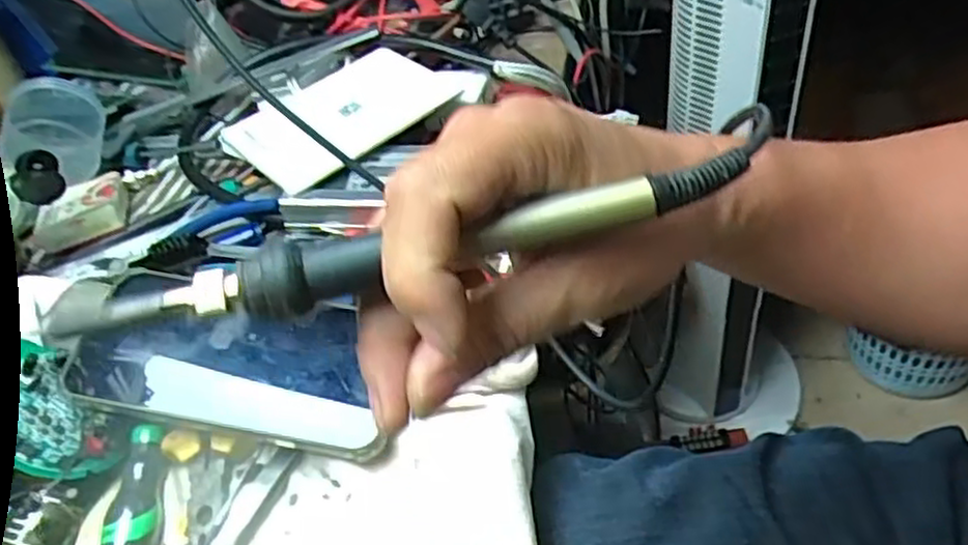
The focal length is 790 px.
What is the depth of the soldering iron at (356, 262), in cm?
22.1
